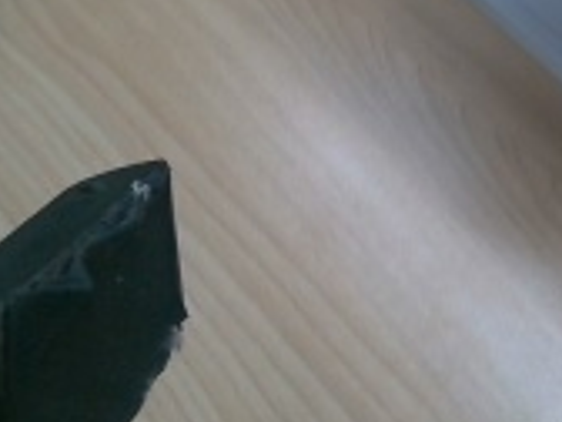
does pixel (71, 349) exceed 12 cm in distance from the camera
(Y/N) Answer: N
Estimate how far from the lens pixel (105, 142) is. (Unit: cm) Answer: 35.1 cm
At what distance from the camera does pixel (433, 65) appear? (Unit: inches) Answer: 12.9 in
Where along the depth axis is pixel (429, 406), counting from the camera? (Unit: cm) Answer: 26.3 cm
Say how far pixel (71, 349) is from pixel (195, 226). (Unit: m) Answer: 0.245 m
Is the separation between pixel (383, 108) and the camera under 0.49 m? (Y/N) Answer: Y
